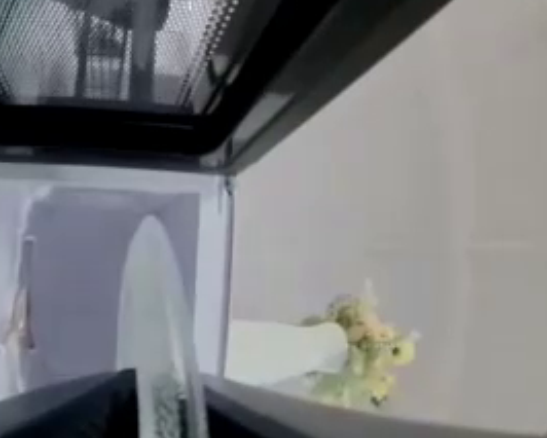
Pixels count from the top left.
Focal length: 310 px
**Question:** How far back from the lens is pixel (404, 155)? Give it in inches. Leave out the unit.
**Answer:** 123.8

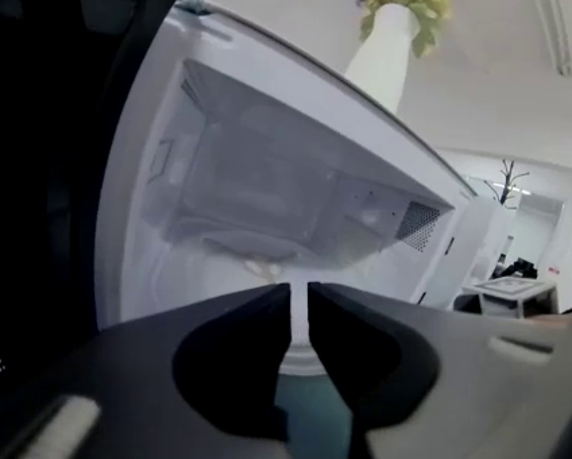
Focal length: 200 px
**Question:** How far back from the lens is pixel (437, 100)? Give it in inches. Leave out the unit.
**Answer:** 89.1

